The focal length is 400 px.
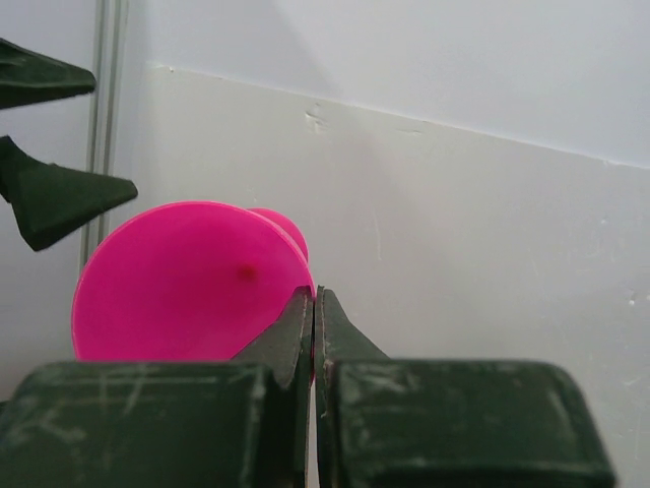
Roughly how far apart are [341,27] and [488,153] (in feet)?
0.748

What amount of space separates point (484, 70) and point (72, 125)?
1.942 ft

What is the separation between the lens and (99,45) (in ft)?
1.972

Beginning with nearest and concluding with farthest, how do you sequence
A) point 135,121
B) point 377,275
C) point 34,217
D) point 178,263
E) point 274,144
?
1. point 178,263
2. point 34,217
3. point 377,275
4. point 274,144
5. point 135,121

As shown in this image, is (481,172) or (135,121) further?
(135,121)

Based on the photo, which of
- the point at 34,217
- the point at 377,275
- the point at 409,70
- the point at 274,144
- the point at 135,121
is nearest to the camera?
the point at 34,217

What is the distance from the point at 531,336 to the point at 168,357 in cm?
39.7

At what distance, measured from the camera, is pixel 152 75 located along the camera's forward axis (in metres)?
0.600

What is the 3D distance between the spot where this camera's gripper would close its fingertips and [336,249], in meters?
0.363

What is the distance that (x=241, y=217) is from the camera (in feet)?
0.463

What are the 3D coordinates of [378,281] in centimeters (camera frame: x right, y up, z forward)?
(7.3, -4.0, 49.3)

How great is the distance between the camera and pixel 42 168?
0.287 meters

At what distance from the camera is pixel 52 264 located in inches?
25.66

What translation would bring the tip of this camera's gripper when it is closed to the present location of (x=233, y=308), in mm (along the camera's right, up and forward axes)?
(-35, -8, 21)

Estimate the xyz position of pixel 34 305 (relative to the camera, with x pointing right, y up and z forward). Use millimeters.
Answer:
(-466, -93, 645)

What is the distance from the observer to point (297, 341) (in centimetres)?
9.3

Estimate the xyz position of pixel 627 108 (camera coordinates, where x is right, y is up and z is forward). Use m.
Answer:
(0.285, 0.130, 0.365)

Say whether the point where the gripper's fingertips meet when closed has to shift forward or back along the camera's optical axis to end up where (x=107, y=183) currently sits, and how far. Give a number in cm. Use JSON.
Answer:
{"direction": "forward", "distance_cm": 13.7}

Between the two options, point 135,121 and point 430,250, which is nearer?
point 430,250

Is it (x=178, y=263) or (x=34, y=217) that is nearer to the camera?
(x=178, y=263)

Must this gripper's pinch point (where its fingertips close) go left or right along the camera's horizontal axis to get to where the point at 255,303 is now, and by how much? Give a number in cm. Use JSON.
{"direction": "left", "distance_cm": 2.5}

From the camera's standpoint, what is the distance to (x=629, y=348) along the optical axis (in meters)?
0.388

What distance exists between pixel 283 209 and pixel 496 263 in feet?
0.887

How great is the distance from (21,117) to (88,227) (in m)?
0.193

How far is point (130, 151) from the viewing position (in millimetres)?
642

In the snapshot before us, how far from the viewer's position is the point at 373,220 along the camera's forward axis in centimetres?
48.6

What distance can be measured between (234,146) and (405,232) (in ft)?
0.874
